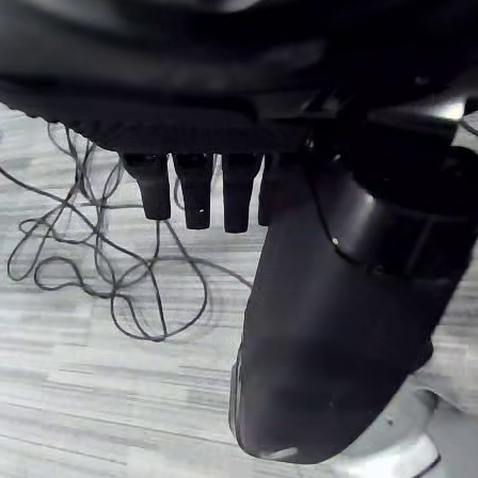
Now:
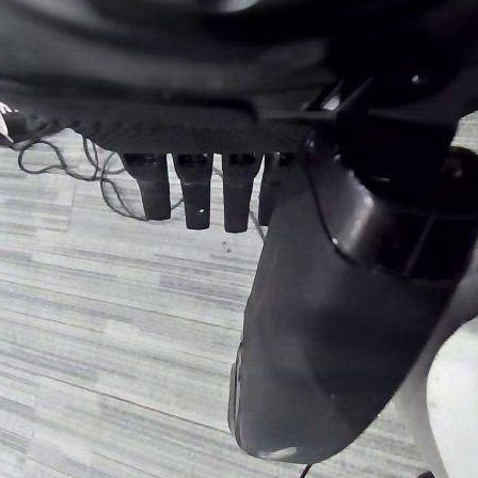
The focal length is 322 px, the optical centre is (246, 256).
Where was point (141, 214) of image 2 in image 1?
[165, 322]
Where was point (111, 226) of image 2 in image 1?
[134, 337]
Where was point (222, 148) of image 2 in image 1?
on the gripper
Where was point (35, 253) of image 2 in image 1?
[52, 371]
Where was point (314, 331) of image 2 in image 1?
on the gripper
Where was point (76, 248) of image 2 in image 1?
[96, 362]
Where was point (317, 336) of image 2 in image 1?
on the gripper
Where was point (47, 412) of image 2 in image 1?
out of view
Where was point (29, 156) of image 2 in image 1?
[49, 269]
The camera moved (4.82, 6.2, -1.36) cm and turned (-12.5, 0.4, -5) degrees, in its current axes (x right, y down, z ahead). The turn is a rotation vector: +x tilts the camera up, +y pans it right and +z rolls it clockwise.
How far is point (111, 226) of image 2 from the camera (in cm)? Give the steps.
Same point in image 1: (134, 337)
Lens distortion: small
Without the rotation = (134, 337) rotated by (12.5, -0.4, 5) degrees = (131, 255)
Shift in y = 255 - 226 = 29 px
Pixels from centre = 255 - 256 = -1 px
Depth = (focal length · move down - pixels from centre · move ahead) / shift = (322 · 6.2 - (-1) · (-1.36)) / 29 = (1996.4 - 1.36) / 29 = 1995.04 / 29 = 68.8 cm
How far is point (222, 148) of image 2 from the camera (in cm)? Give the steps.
Same point in image 1: it moves with the camera, so can't triangulate
Depth ≈ 7.7 cm
